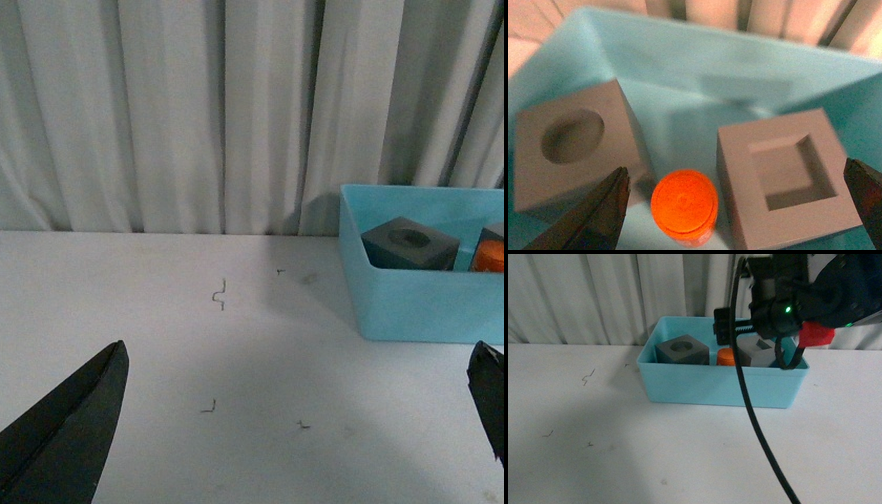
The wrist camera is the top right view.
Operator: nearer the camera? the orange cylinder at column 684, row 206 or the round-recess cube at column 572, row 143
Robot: the orange cylinder
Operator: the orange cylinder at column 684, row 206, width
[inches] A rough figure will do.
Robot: ~2 inches
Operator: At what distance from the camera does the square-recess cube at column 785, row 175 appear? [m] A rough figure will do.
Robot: ~0.20 meters
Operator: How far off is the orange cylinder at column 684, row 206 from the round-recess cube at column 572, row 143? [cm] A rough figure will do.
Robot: ~11 centimeters
